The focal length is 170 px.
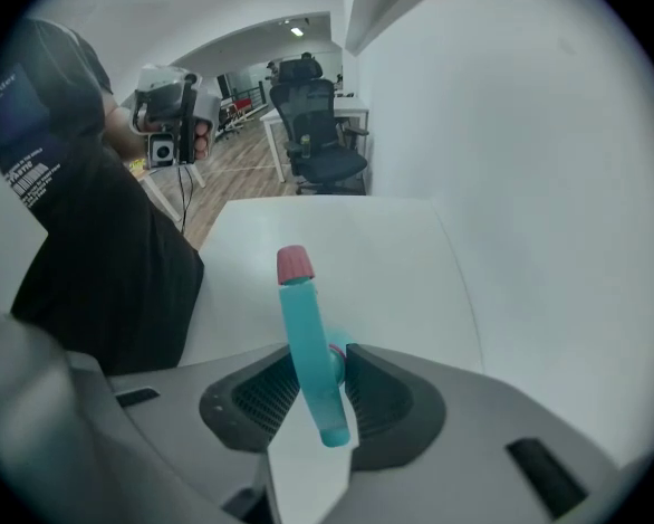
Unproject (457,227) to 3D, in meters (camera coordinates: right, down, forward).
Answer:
(0.278, -0.074, 0.307)

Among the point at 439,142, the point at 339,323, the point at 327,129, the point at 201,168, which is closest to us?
the point at 339,323

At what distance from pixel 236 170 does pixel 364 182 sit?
1915 millimetres

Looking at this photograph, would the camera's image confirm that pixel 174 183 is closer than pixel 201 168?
Yes

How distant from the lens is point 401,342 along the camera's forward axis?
24.6 centimetres

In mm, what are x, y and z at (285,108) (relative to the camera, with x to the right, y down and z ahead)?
(-319, -1192, 1022)

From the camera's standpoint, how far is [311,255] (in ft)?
1.147

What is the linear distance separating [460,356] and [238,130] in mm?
5456

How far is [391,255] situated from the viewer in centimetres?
33.6

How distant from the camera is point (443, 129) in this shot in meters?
0.298

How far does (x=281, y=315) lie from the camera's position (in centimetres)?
28.6

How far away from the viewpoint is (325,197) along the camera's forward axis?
44.6 centimetres

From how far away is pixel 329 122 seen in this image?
3.967ft

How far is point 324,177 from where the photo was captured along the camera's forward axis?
1.140 metres

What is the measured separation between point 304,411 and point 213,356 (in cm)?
18.8

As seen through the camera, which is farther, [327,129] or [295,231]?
[327,129]

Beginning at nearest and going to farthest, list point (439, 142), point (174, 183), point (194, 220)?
point (439, 142) < point (194, 220) < point (174, 183)

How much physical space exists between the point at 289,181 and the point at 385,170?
53.25 inches

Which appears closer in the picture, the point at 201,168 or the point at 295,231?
the point at 295,231

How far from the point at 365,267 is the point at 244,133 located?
4.684m

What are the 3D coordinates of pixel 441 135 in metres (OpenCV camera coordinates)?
(0.285, -0.313, 0.313)

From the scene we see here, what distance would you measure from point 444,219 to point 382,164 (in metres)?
0.774

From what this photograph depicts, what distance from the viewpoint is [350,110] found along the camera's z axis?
1.226m
